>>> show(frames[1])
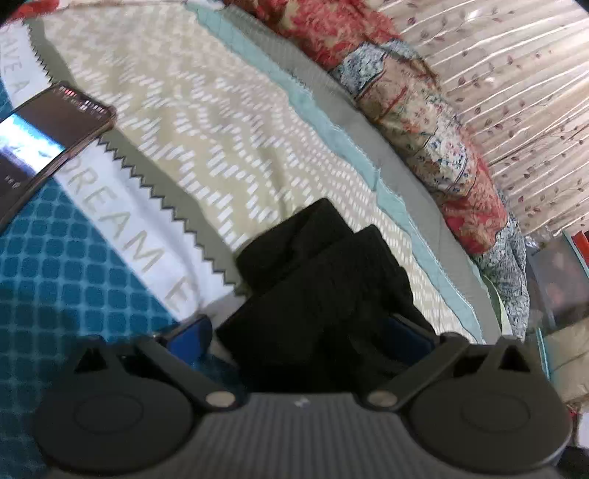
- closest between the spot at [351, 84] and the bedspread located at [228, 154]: bedspread located at [228, 154]
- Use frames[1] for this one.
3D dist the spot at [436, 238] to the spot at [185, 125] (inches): 20
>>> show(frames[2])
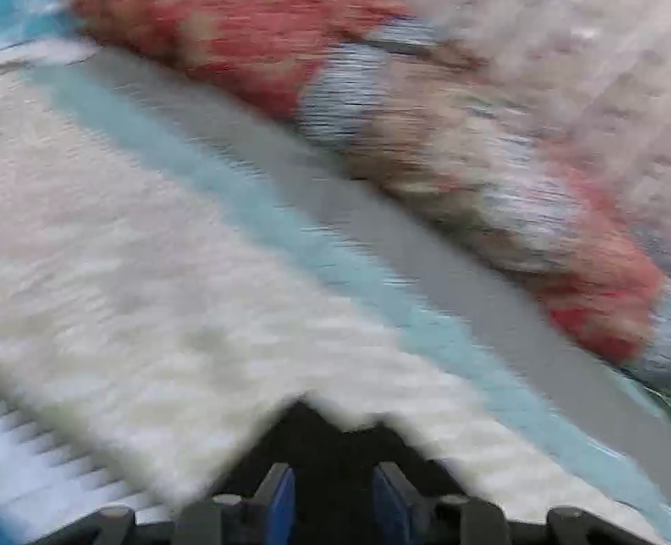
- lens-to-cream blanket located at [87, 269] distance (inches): 11
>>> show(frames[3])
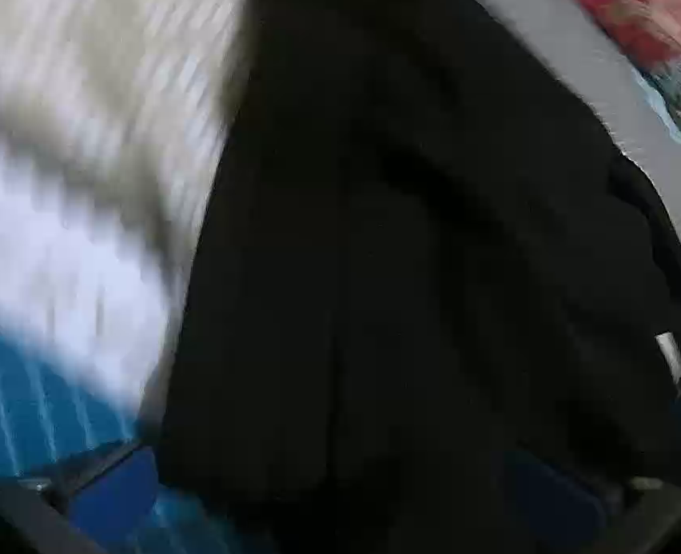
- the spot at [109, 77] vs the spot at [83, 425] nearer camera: spot at [83, 425]
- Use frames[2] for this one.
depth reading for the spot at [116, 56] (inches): 21
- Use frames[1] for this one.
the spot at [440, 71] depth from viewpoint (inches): 34
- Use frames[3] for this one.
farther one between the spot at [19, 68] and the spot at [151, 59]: spot at [151, 59]
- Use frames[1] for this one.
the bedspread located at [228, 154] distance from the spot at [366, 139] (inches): 14
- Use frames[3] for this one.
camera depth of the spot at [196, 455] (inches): 6
